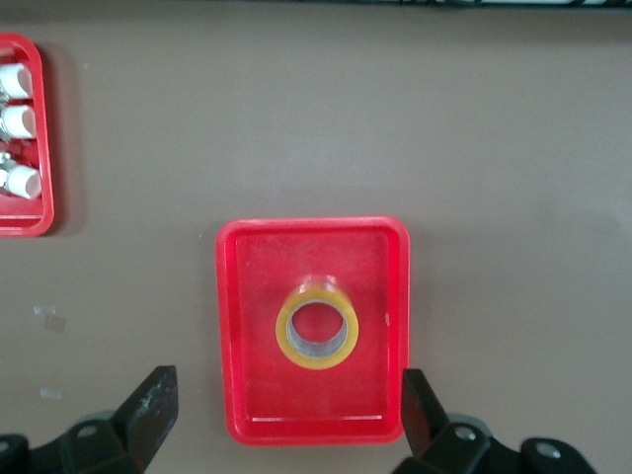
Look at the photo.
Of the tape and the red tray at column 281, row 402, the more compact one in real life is the tape.
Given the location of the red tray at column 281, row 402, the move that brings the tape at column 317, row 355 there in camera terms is 0.054 m to the left, 0.087 m down and 0.052 m forward.
